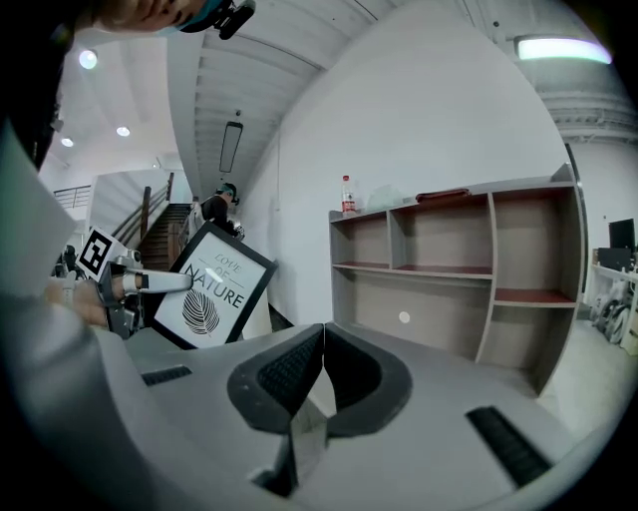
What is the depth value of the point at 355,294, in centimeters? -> 78.9cm or so.
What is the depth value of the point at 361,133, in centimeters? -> 68.0cm or so.
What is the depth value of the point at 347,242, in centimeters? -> 79.0cm or so.
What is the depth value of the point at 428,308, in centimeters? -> 49.2cm or so.
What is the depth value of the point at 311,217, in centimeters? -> 109.7cm or so.
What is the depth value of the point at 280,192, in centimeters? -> 154.2cm or so.
